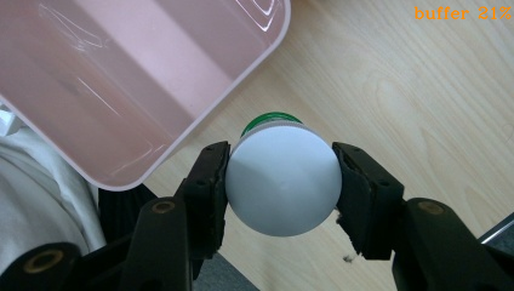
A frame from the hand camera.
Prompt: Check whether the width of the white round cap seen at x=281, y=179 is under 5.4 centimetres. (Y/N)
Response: Y

